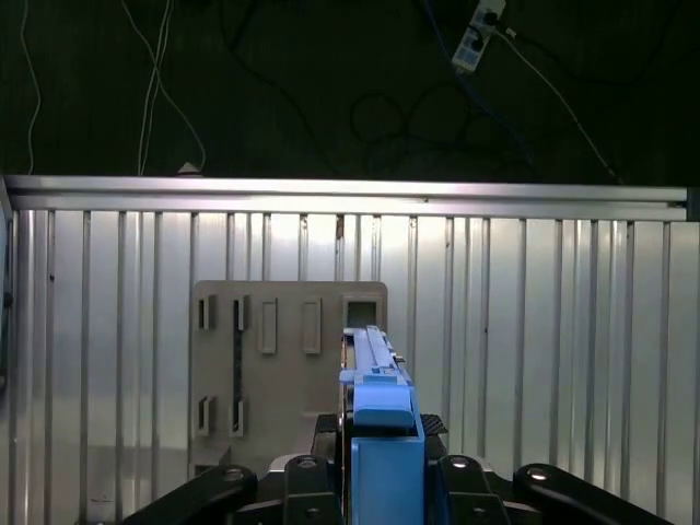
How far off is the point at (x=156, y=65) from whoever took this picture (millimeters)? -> 1338 millimeters
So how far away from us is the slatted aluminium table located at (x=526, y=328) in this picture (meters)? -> 0.476 meters
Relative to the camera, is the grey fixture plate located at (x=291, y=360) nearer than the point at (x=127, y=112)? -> yes
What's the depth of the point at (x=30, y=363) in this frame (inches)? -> 18.8 inches
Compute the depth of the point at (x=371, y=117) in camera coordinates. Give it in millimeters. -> 1314 millimeters
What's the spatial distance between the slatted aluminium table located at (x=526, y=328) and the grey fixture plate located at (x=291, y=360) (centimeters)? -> 25.9 centimeters
